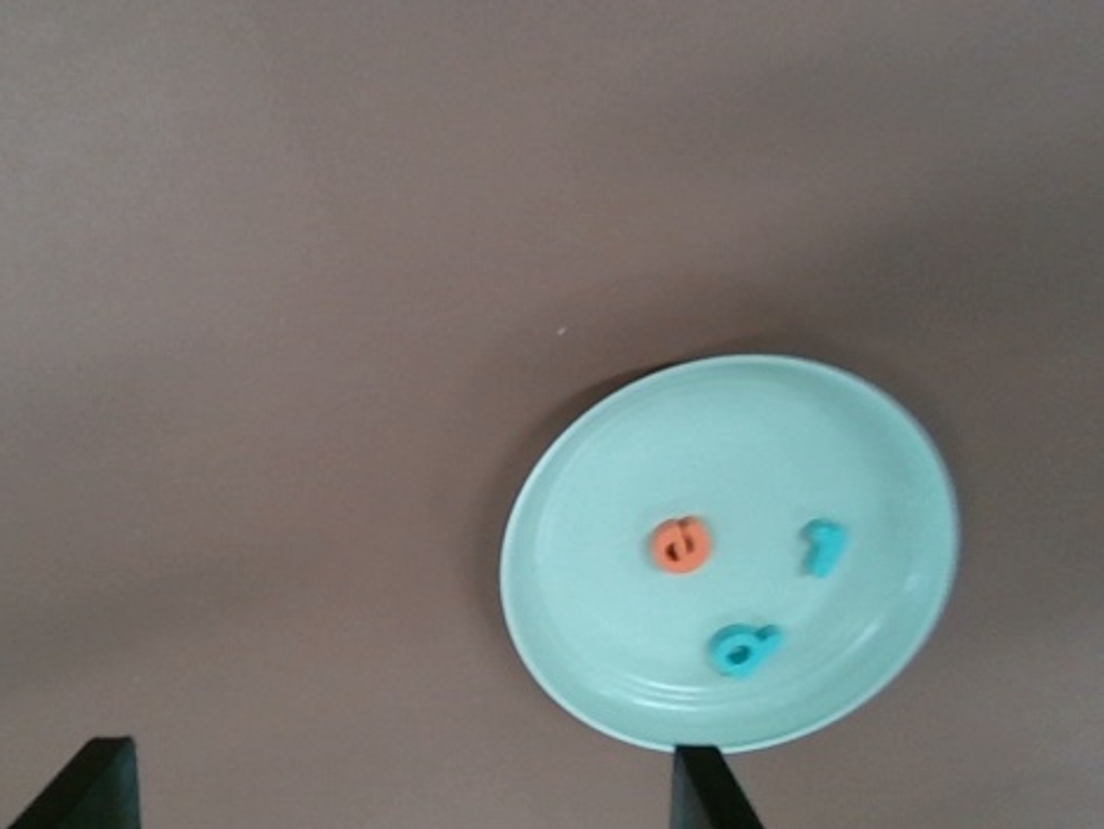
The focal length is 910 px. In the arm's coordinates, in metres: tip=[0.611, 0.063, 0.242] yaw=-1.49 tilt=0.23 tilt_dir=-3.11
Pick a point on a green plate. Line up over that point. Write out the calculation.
Green plate: at (621, 632)
Spot straight below the gripper: (447, 384)
Error right in the image ≈ 0.080 m
Error up in the image ≈ -0.123 m
Image right, in the arm's axes = (cos(yaw), sin(yaw)) = (cos(-1.49), sin(-1.49)) = (0.081, -0.997)
Image up, in the arm's axes = (-sin(yaw), cos(yaw)) = (0.997, 0.081)
Move = error right × image right + error up × image up = 0.080 × (0.081, -0.997) + (-0.123) × (0.997, 0.081) = (-0.116, -0.090) m
Goal = tip + move = (0.611, 0.063) + (-0.116, -0.090) = (0.495, -0.027) m
Distance to move = √((-0.116)² + (-0.090)²) = 0.147 m
Lined up before the move (within 0.02 m)? 0.147 ≥ 0.02, so no
